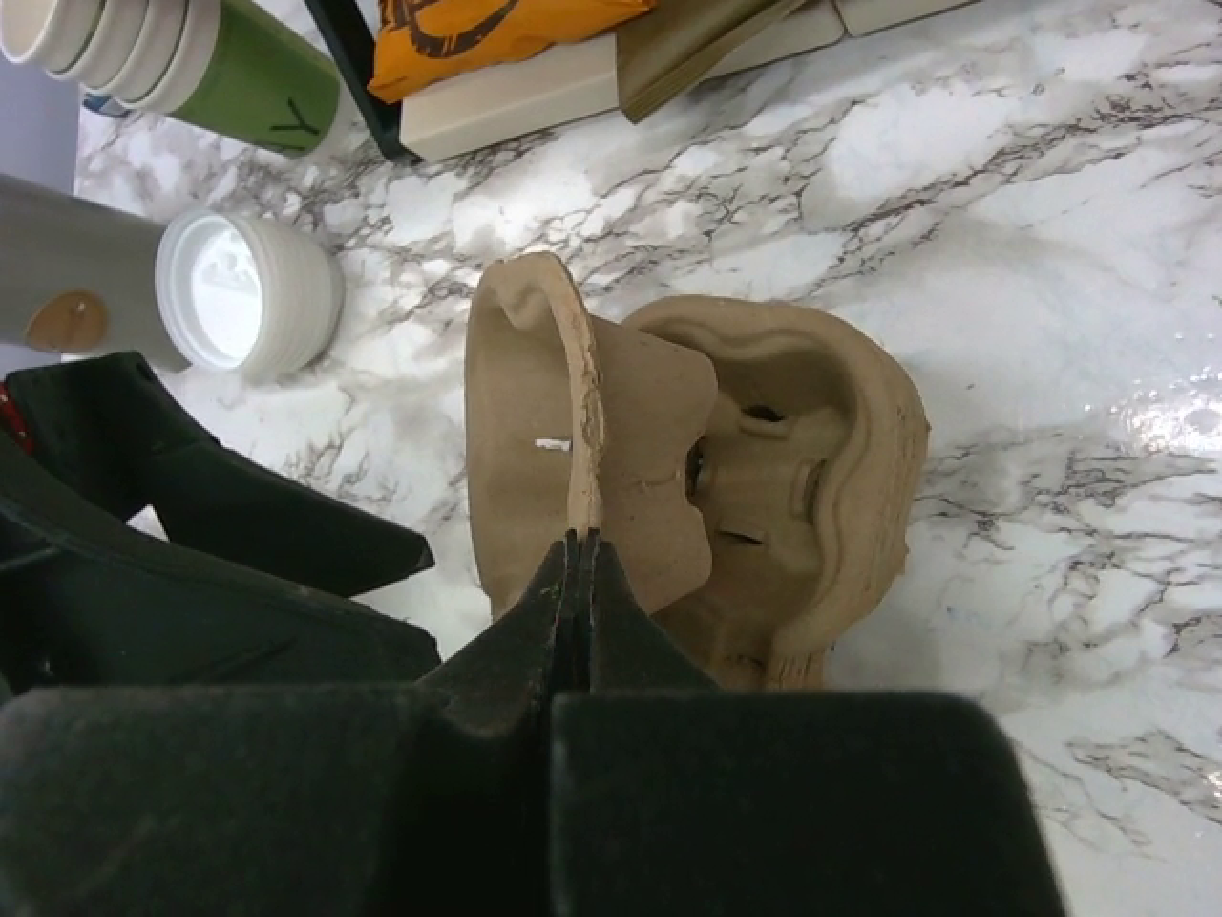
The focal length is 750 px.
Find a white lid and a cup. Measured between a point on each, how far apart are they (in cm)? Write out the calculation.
White lid: pixel (210, 287), depth ≈ 44.8 cm
Cup: pixel (249, 81), depth ≈ 40.6 cm
Gap across the image ≈ 11.2 cm
Depth gap = 44.8 - 40.6 = 4.2 cm
Distance = sqrt(gap across the image^2 + depth gap^2) = sqrt(11.2^2 + 4.2^2) = 12.0 cm
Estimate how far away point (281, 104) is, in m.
0.427
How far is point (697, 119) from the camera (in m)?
0.335
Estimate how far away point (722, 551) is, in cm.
26.0
